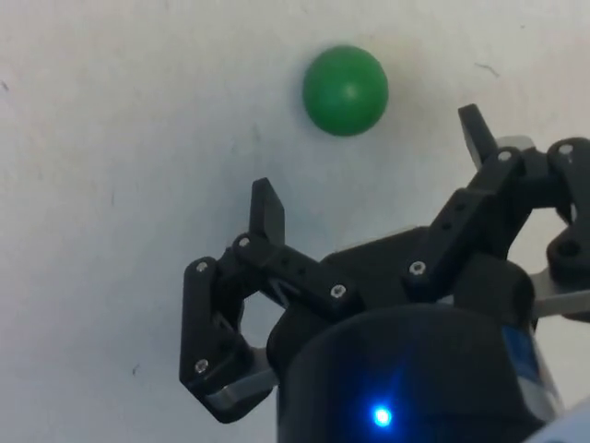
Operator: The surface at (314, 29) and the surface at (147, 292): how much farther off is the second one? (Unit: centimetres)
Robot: approx. 12 cm
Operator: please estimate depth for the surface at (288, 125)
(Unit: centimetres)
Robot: approx. 32 cm
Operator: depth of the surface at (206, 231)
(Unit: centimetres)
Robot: approx. 37 cm
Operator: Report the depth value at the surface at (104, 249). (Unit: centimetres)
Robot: approx. 38 cm
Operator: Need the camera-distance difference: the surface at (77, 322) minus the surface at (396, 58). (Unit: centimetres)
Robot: approx. 12 cm
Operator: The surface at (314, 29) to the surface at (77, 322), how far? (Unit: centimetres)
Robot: approx. 28 cm
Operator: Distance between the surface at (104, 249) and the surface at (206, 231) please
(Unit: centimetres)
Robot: approx. 7 cm
